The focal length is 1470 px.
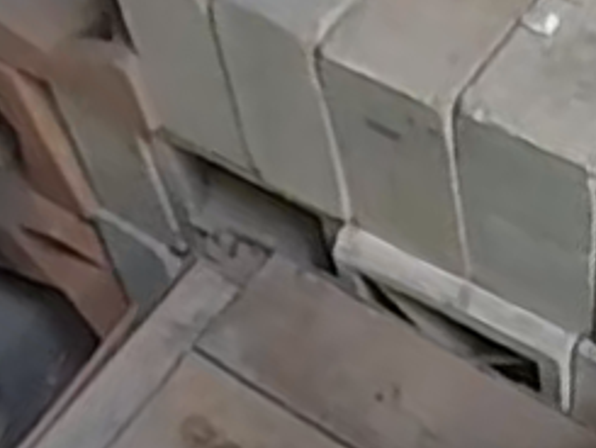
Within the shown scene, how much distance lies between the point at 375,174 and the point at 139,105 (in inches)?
9.19

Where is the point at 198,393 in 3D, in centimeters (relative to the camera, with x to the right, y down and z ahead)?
(-7.1, 12.2, 107.2)

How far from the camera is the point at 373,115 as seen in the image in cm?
96.0

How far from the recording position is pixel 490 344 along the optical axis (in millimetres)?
1086

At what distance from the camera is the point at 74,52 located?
1207mm

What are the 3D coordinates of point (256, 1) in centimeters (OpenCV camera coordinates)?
(-2.7, -14.7, 97.0)

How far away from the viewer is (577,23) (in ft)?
3.019

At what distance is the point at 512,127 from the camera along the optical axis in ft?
2.888

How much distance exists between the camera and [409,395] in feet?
3.445

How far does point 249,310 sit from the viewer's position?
3.662ft

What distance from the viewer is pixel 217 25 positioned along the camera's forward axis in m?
1.007

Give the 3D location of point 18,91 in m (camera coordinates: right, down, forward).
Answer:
(-0.239, -0.115, 1.291)

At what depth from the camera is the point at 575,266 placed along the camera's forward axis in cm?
94.8

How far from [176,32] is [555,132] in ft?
1.001

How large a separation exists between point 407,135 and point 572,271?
141 mm
